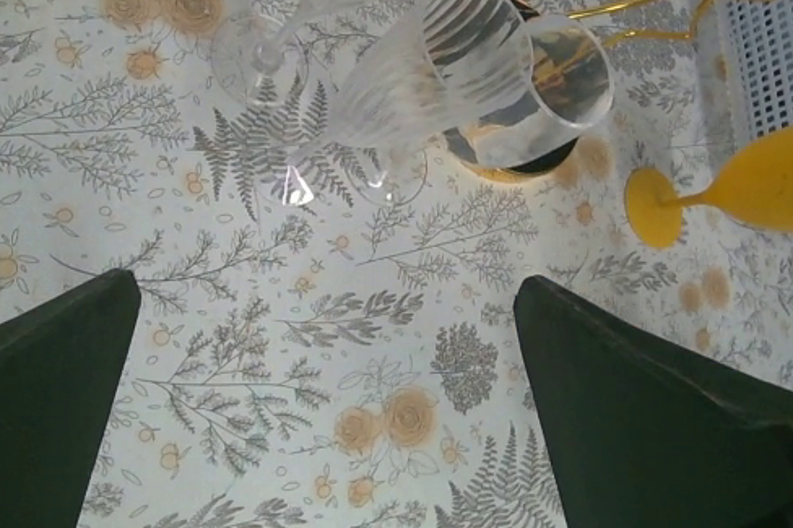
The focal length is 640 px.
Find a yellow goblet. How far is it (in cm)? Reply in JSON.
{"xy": [787, 182], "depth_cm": 44.1}
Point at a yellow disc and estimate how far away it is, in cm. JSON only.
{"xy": [657, 223], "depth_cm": 57.5}
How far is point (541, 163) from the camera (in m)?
0.50
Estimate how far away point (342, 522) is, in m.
0.40
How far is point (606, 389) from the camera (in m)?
0.10
